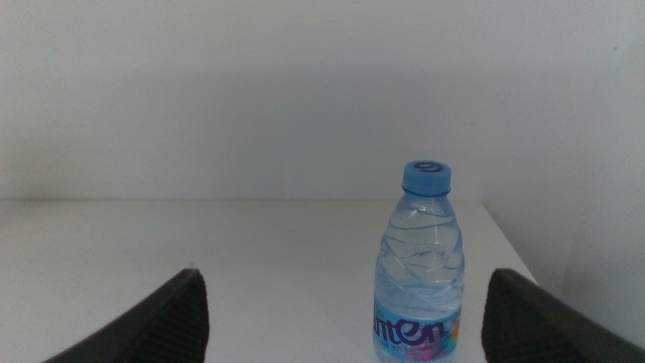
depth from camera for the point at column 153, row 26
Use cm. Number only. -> 56.1
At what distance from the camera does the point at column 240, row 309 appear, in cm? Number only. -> 42.8
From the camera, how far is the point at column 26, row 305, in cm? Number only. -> 43.7
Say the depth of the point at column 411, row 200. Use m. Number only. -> 0.306
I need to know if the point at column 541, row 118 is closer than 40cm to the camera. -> no
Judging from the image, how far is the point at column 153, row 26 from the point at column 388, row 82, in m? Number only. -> 0.299
